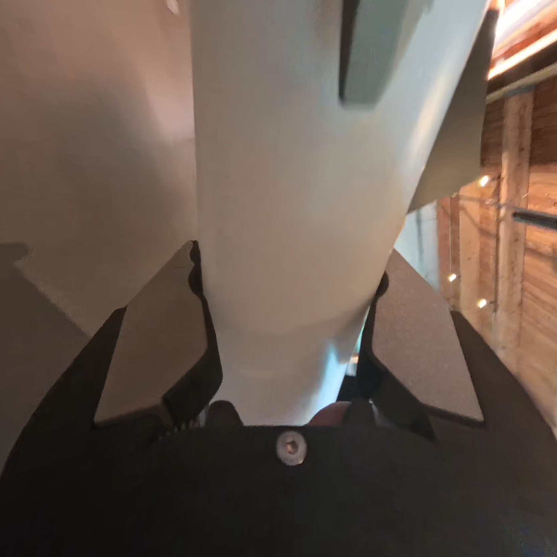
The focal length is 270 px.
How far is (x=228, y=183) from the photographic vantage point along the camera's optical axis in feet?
0.216

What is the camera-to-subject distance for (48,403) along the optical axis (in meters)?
0.064

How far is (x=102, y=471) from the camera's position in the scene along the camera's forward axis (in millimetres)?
53

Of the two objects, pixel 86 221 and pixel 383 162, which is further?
pixel 86 221

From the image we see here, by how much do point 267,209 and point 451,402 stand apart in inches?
2.47

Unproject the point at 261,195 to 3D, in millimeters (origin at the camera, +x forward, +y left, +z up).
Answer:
(64, 4, 20)

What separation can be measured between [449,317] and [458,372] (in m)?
0.021

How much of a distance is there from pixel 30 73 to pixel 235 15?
17.4 centimetres

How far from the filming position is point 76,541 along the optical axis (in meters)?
0.043

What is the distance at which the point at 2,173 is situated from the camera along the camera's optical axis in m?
0.130

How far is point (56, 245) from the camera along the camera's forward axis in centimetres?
15.2

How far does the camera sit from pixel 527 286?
3760 mm

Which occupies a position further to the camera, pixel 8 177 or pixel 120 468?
pixel 8 177

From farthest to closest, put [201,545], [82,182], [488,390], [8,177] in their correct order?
1. [82,182]
2. [8,177]
3. [488,390]
4. [201,545]

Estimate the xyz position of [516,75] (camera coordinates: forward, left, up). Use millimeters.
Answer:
(2532, -2473, 2097)

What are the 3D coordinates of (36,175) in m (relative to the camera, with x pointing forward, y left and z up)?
(0.145, 0.128, 0.056)

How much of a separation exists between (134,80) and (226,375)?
261 mm

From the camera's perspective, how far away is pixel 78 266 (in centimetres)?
16.3

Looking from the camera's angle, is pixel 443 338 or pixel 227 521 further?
pixel 443 338

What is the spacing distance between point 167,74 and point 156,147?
0.100m

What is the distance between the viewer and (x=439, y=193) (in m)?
0.484

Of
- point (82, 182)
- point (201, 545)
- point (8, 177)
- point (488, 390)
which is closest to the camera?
point (201, 545)

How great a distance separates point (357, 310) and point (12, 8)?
234 mm
